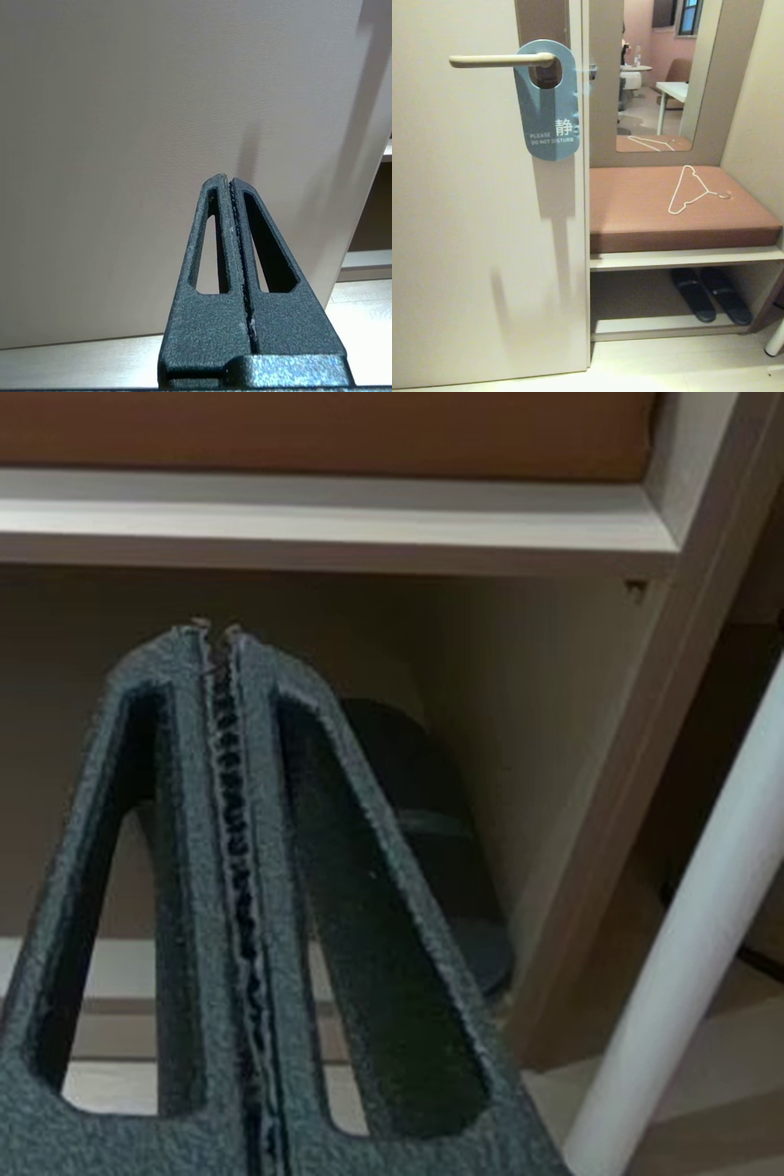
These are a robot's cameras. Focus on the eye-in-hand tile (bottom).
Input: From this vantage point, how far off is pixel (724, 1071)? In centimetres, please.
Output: Around 108.7 centimetres.
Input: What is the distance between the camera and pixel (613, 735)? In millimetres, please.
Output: 847 millimetres, roughly.
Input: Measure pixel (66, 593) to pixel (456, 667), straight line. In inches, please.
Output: Roughly 13.8 inches.
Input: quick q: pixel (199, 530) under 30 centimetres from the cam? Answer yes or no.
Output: no
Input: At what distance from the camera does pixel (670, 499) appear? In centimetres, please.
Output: Depth: 77.6 centimetres.
